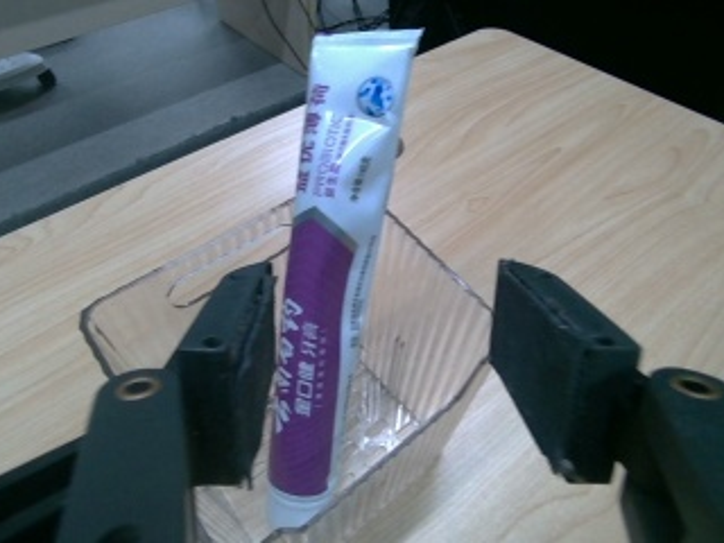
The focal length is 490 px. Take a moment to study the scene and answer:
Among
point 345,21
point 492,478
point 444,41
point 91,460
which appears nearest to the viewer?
point 91,460

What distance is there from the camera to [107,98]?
1563mm

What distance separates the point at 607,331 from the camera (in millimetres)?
75

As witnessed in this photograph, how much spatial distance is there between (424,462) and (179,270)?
131 mm

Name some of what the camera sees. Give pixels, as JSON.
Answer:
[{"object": "clear plastic box", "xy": [421, 329]}]

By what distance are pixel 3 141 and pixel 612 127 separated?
1.632 metres

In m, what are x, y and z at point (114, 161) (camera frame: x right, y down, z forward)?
(-0.708, -0.314, 1.353)

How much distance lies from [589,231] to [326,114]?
249 millimetres

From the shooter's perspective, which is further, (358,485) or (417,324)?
(417,324)

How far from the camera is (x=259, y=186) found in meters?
0.362

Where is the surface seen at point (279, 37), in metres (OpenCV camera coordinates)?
(-0.291, -0.820, 1.693)

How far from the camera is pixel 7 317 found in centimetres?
28.0

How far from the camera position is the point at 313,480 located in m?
0.190

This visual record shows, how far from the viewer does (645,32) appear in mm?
983

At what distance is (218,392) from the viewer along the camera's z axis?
0.071 metres

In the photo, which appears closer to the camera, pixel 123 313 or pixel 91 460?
pixel 91 460

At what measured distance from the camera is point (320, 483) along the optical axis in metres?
0.192

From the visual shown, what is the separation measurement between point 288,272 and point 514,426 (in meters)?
0.151
